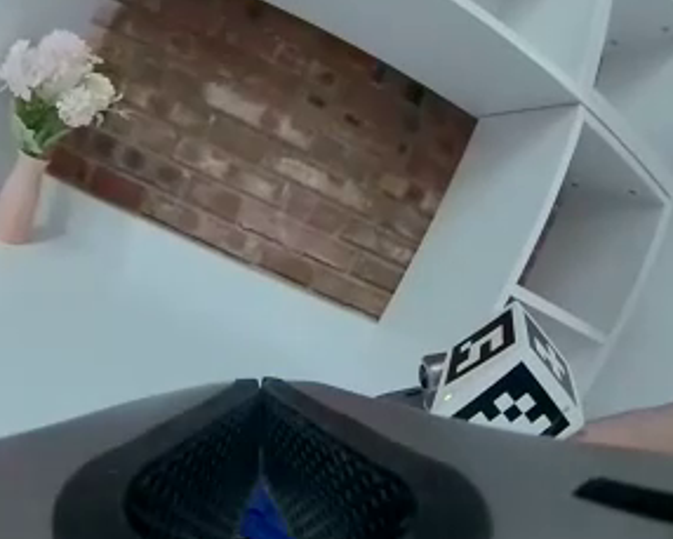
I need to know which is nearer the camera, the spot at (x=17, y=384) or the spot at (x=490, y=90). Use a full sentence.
From the camera's viewpoint, the closer of the spot at (x=17, y=384) and the spot at (x=490, y=90) is the spot at (x=17, y=384).

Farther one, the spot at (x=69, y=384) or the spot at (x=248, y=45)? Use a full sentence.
Of the spot at (x=69, y=384) and the spot at (x=248, y=45), the camera is farther from the spot at (x=248, y=45).

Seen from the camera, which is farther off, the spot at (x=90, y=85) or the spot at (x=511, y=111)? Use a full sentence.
Between the spot at (x=90, y=85) and the spot at (x=511, y=111), the one lying at greater depth is the spot at (x=511, y=111).

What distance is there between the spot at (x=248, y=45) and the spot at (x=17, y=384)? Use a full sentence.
The spot at (x=248, y=45) and the spot at (x=17, y=384) sit about 610 mm from each other.

